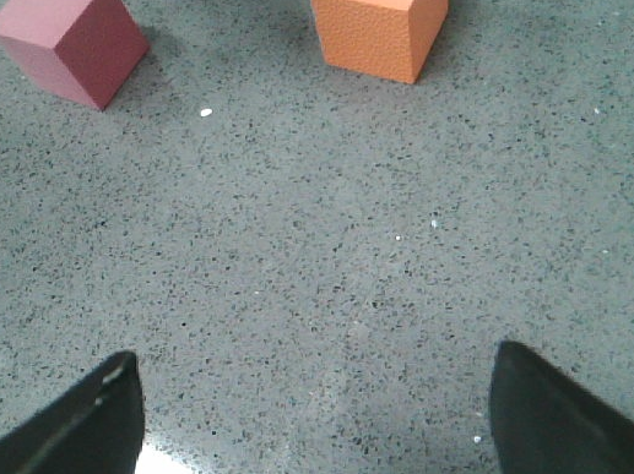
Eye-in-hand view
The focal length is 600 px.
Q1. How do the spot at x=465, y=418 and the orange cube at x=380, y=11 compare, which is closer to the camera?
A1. The spot at x=465, y=418, I think.

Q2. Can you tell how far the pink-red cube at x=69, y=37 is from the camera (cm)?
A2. Estimated at 36.1cm.

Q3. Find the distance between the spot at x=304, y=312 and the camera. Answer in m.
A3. The spot at x=304, y=312 sits about 0.316m away.

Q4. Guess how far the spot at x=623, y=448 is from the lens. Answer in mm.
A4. 78mm from the camera.

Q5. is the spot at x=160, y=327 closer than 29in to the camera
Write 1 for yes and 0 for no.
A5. 1

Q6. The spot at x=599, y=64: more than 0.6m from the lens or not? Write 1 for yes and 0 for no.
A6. 0

